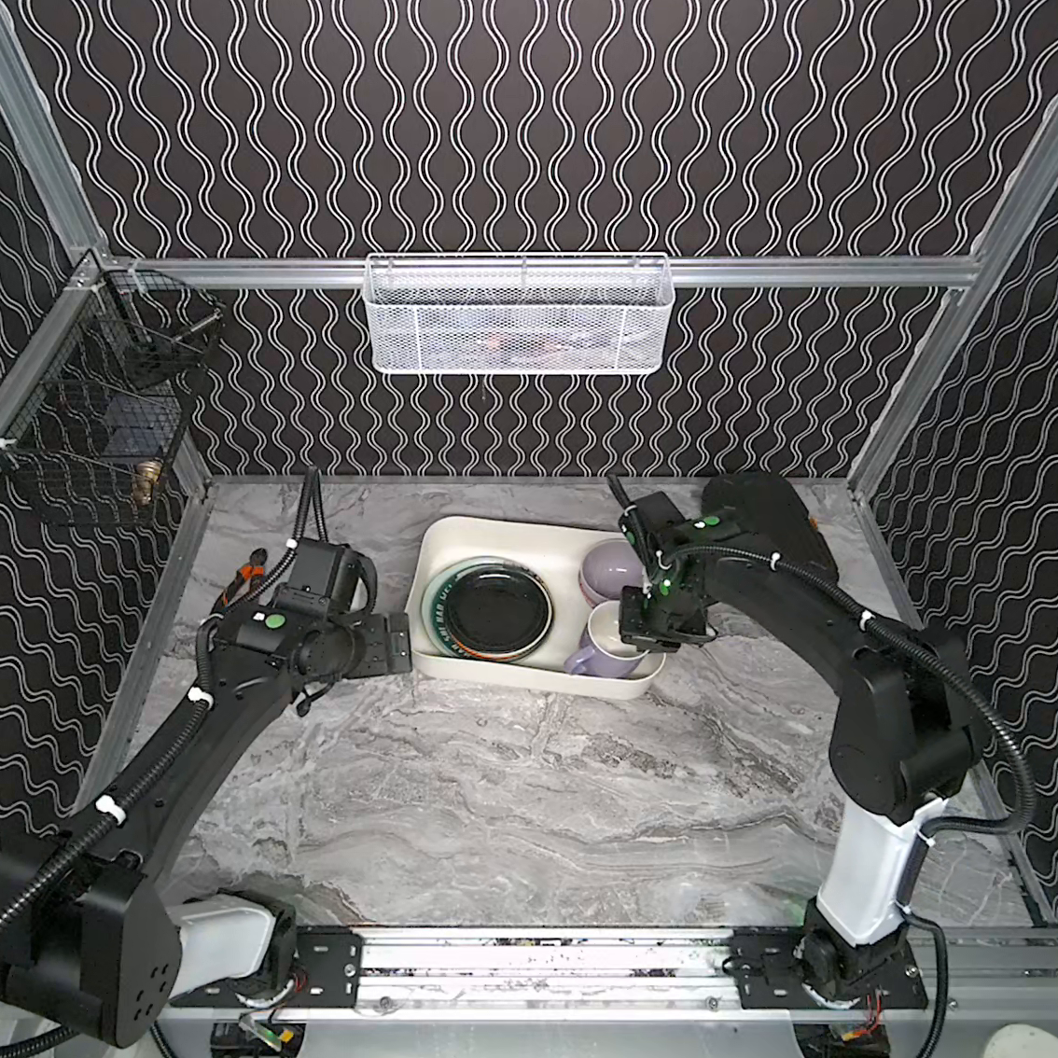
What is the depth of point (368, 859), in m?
0.837
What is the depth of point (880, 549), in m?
1.205
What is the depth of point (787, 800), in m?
0.879
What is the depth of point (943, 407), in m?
1.061
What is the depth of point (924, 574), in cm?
109.4
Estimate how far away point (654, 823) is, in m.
0.859
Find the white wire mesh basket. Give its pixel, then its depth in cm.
(604, 320), 96.3 cm
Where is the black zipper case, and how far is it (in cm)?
(780, 508), 111.0 cm
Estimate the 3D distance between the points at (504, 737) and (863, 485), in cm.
80.3
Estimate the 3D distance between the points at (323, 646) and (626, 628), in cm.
37.4
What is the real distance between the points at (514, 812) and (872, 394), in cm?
86.3
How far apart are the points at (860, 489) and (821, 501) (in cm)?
10.3
